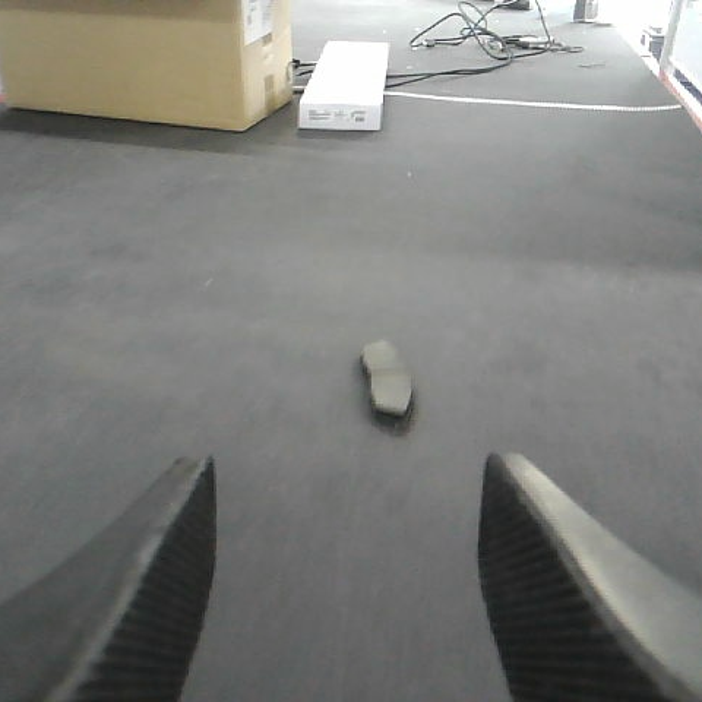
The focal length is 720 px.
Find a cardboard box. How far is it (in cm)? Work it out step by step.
Pixel: (174, 62)
Edge pixels: (0, 65), (290, 65)
Apparent span = 290 - 0 = 290 px
True span ~ 49.3 cm
Distance from the camera = focal length * true span / apparent span = 720 * 49.3 / 290 = 122.4 cm
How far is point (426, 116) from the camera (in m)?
1.302
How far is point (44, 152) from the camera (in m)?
1.087
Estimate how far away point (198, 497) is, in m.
0.105
